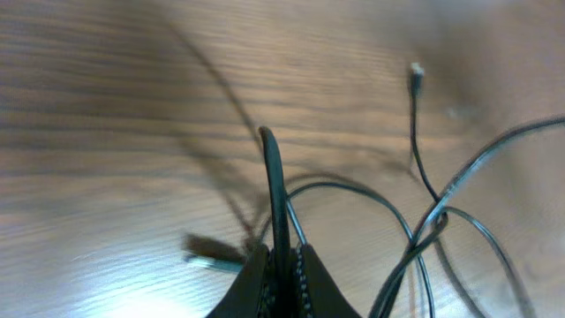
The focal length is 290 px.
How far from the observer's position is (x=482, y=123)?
0.379m

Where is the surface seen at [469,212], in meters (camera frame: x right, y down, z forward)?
(0.225, 0.065, 0.347)

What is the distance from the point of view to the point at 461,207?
33.9 cm

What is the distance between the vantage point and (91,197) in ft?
0.529

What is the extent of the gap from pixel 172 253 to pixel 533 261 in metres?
0.508

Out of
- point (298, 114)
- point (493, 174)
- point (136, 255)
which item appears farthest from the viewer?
point (493, 174)

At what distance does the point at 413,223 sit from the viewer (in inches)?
11.62

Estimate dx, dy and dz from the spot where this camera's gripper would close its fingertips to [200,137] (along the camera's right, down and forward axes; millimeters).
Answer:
(-56, -49, 100)

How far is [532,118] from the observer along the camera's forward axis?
0.457 m

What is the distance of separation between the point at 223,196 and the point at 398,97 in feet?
0.689

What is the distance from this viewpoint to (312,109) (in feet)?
0.797

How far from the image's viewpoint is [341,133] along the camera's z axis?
256 millimetres

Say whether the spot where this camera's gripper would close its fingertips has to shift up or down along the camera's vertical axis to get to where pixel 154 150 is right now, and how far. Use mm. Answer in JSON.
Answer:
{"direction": "up", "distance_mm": 39}

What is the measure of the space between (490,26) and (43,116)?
53.1 centimetres

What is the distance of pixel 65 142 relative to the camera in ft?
0.516

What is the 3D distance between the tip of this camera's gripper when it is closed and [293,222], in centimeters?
13.0

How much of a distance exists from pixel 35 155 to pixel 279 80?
6.36 inches

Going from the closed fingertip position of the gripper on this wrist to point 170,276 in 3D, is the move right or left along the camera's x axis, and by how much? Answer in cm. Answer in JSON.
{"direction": "left", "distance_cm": 7.0}

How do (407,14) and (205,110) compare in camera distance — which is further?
(407,14)

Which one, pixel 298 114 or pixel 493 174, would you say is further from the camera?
pixel 493 174

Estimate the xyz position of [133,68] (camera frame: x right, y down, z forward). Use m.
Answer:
(-0.094, -0.057, 0.177)

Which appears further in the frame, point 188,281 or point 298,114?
point 298,114

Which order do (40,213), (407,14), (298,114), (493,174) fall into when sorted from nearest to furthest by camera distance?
(40,213), (298,114), (407,14), (493,174)

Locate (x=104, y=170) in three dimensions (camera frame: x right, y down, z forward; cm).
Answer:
(-10.5, 0.6, 16.5)

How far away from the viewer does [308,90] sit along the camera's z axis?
0.796ft

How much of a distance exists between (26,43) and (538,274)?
0.627 m

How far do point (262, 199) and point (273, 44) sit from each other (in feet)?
0.401
